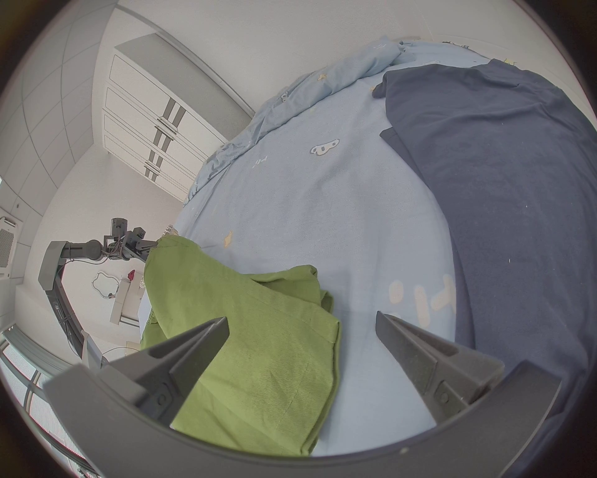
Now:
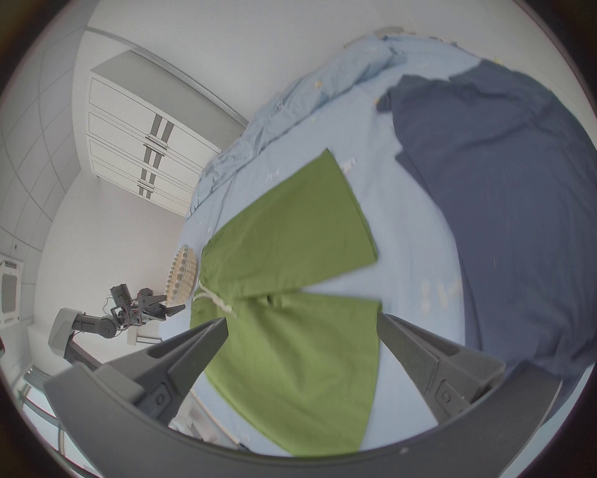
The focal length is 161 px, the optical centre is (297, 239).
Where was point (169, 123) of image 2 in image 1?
[181, 108]
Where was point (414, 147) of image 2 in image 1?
[404, 124]
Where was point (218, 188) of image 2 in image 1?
[215, 175]
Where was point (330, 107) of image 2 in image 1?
[330, 99]
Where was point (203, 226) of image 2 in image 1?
[194, 211]
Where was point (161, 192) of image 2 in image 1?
[166, 176]
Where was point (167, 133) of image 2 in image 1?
[179, 118]
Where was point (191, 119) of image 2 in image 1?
[203, 107]
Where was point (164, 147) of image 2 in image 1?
[173, 132]
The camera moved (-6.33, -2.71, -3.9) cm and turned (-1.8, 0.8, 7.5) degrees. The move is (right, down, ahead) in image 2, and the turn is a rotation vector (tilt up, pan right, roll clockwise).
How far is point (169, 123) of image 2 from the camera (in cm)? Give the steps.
Same point in image 1: (181, 108)
Lens distortion: too large to triangulate
Estimated depth: about 87.4 cm
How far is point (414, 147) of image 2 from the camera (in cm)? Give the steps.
Same point in image 1: (404, 124)
Lens distortion: too large to triangulate
Estimated depth: about 18.7 cm
